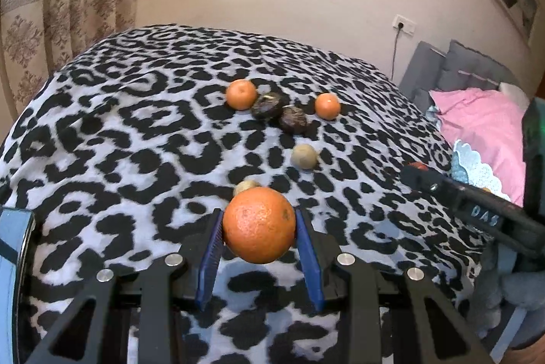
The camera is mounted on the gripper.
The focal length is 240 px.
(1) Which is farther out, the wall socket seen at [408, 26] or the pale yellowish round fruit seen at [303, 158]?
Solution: The wall socket
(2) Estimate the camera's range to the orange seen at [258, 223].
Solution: Approx. 101 millimetres
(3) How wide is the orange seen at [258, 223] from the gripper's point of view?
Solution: Approx. 34 millimetres
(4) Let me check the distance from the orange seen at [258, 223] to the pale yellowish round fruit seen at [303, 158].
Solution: Approx. 154 millimetres
